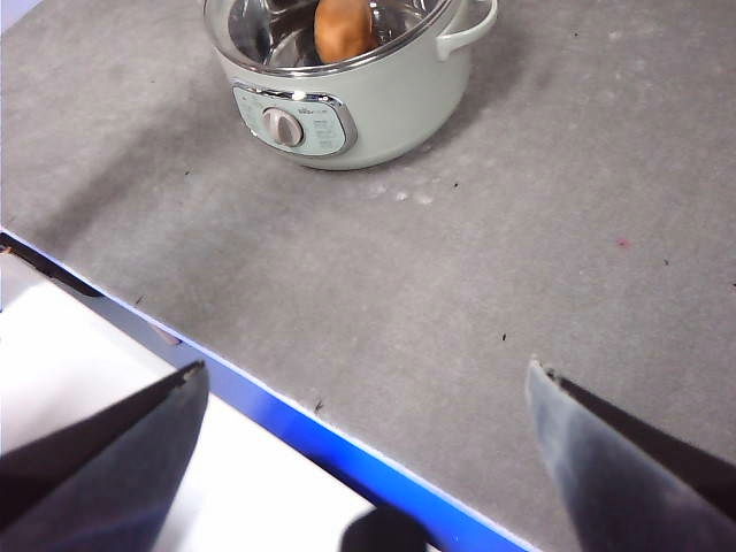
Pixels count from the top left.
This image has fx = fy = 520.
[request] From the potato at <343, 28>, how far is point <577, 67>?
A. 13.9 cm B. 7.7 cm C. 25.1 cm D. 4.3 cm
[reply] C
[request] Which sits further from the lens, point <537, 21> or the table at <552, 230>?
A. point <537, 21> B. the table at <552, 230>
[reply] A
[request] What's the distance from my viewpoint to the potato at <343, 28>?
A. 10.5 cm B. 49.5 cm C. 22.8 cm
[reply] B
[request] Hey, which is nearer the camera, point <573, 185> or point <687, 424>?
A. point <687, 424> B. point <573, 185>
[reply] A
